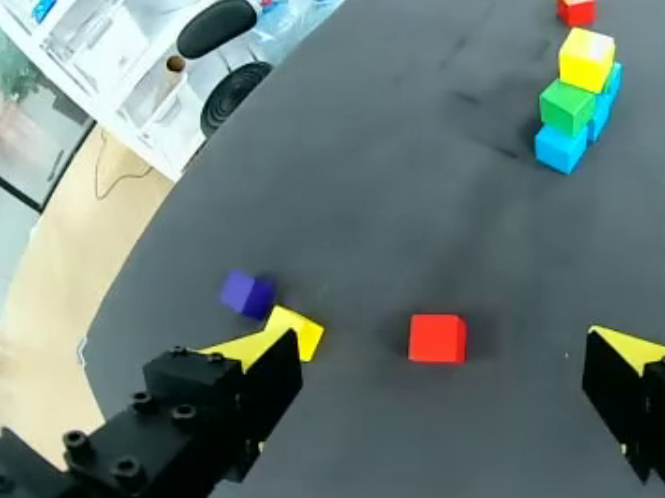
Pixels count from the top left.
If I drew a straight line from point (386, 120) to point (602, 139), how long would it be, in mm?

196 mm

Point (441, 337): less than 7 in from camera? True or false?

false

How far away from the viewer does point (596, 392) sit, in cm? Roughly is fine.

9 cm

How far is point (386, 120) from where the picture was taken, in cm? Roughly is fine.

35 cm

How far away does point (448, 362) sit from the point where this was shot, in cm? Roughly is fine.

24 cm

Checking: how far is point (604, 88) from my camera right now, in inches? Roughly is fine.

9 in

